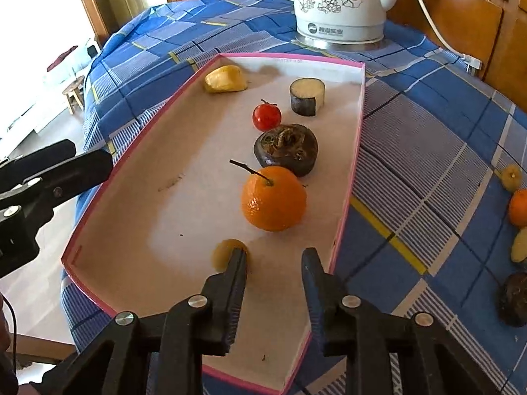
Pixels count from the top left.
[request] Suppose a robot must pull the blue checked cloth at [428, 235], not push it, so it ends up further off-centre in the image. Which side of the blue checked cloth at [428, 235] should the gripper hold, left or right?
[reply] right
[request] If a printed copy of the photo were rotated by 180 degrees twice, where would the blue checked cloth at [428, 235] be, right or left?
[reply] right
